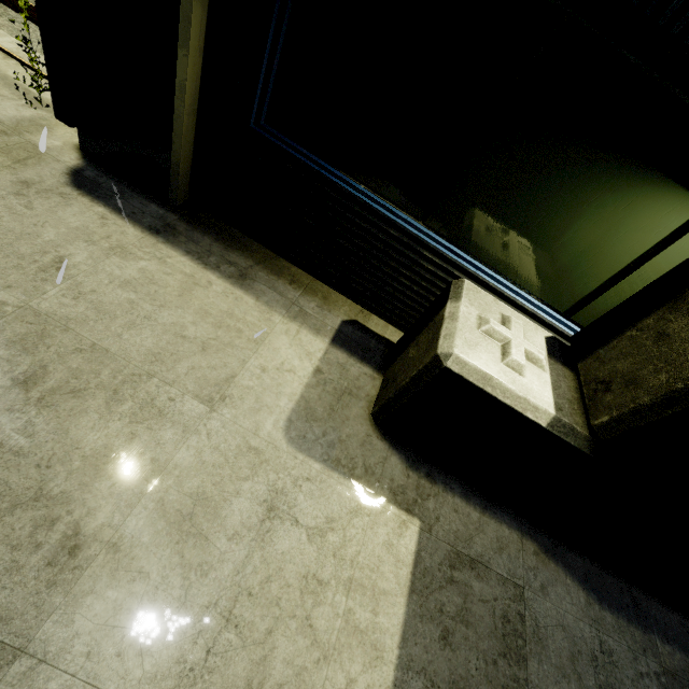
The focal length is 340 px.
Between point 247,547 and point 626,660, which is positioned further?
point 626,660

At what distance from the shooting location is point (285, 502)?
2096 millimetres

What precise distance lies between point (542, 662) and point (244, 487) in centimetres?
218

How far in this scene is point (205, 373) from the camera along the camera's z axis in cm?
237

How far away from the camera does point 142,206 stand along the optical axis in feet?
9.95

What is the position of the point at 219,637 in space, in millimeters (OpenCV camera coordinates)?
(-590, 1380, 1620)

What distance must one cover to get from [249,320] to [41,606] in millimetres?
1934

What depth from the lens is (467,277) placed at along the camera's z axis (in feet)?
9.57

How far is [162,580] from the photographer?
5.42ft

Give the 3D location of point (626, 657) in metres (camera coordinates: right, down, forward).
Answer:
(2.00, 2.22, 2.45)

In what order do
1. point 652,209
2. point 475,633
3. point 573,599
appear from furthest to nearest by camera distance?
1. point 573,599
2. point 652,209
3. point 475,633

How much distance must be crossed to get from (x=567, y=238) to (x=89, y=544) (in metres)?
3.50

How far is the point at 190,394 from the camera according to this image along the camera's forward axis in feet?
7.33

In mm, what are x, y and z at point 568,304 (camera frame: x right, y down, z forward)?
(1897, -341, 2912)

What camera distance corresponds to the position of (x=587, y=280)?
274 centimetres

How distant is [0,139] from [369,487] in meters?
4.01

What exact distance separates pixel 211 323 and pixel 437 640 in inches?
99.0

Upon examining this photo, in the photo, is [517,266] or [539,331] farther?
[517,266]

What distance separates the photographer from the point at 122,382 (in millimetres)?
2102

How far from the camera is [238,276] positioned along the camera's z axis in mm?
3025

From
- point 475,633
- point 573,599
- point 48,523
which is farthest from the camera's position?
point 573,599

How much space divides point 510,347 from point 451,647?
1.83 metres
